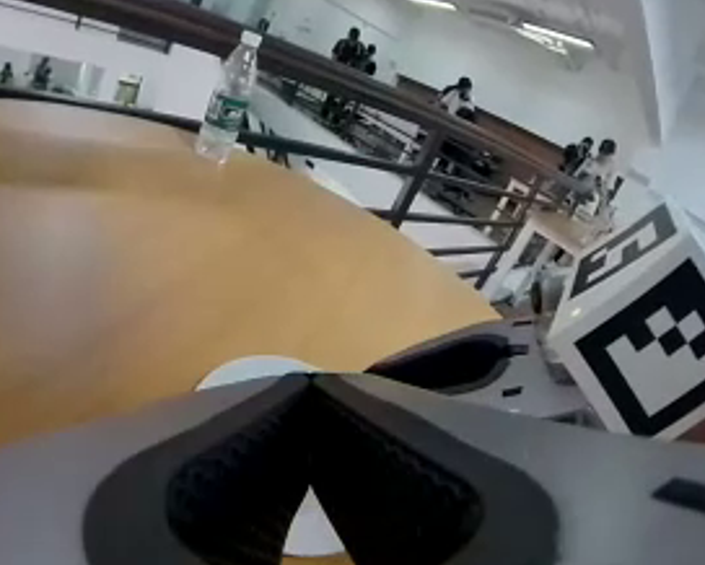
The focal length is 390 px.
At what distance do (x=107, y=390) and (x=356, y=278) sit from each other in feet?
1.148

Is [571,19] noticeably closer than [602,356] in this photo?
No

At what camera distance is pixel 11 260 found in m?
0.263

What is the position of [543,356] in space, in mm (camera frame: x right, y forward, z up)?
(98, 200, -41)

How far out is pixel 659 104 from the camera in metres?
3.393

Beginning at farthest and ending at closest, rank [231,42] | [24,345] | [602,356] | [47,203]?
[231,42] > [47,203] > [24,345] > [602,356]

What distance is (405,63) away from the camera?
6285mm

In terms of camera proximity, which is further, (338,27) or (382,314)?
(338,27)

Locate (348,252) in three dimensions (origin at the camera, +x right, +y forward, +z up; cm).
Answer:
(-0.5, 59.3, 4.4)

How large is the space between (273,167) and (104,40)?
227.56 inches

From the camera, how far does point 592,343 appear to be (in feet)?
0.445

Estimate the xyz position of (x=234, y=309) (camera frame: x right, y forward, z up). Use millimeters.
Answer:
(-112, 372, -29)

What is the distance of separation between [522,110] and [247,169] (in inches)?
246.05

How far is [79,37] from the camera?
396.7cm

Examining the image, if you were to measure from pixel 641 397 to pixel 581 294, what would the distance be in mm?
46

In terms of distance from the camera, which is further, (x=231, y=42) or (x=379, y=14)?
(x=379, y=14)

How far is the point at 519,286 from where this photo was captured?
2904 mm

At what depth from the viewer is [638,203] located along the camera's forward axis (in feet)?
17.044

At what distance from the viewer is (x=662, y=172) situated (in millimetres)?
4917

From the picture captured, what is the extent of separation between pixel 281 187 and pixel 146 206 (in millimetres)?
287

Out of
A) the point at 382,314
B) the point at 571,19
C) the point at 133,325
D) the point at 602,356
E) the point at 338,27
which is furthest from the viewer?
the point at 338,27

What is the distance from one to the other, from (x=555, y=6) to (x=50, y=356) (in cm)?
654.3

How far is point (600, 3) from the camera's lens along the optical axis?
3.879 metres
